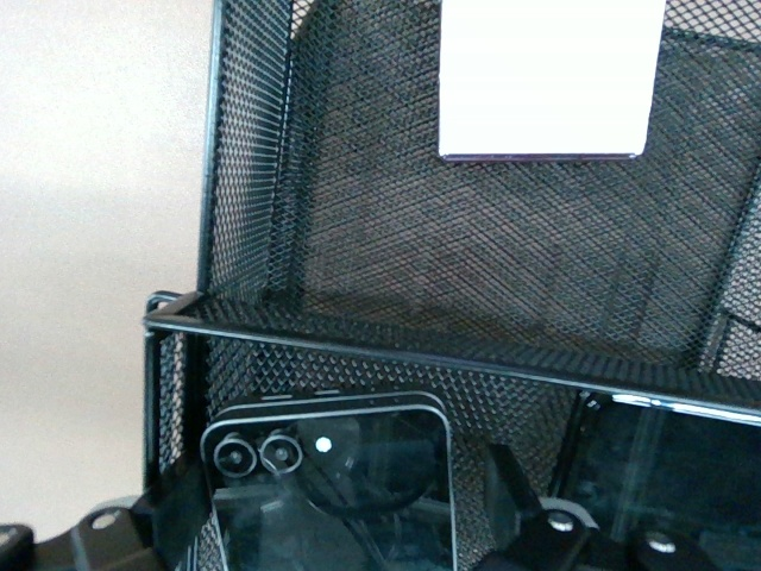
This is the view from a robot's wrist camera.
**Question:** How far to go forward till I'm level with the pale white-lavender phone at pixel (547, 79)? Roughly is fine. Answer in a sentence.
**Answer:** The remaining forward travel before the fingers are even with the pale white-lavender phone at pixel (547, 79) is 12 millimeters.

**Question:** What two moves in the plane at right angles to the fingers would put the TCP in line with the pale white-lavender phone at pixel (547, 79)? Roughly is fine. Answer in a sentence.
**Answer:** Lining up the fingers on the pale white-lavender phone at pixel (547, 79) means moving them 69 millimeters right and 133 millimeters up.

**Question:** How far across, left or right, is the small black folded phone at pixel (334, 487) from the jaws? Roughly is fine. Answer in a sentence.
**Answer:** Laterally, the small black folded phone at pixel (334, 487) lies away from the gripper tips by 4 millimeters left.

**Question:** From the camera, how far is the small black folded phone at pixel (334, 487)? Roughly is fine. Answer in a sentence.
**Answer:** Measured from the camera, the small black folded phone at pixel (334, 487) is 137 millimeters away.

